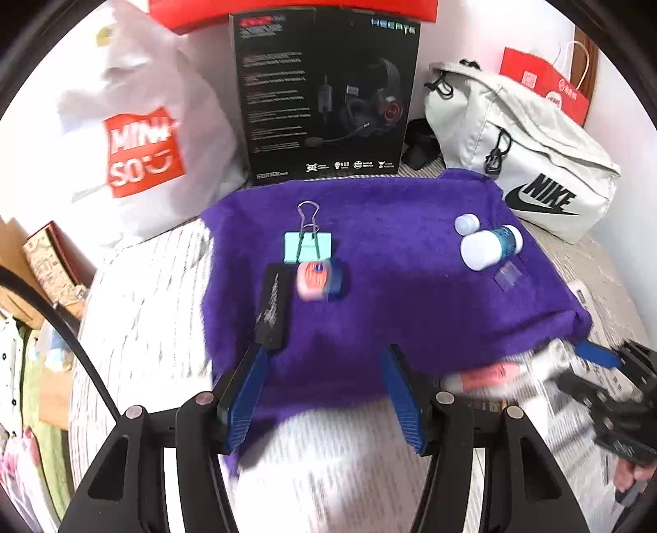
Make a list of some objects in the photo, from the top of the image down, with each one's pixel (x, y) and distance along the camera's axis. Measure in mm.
white bottle cap: [465, 224]; 242 mm
teal binder clip: [309, 244]; 220 mm
white pill bottle: [481, 250]; 203 mm
white bottle cap: [479, 250]; 205 mm
purple towel: [410, 286]; 212 mm

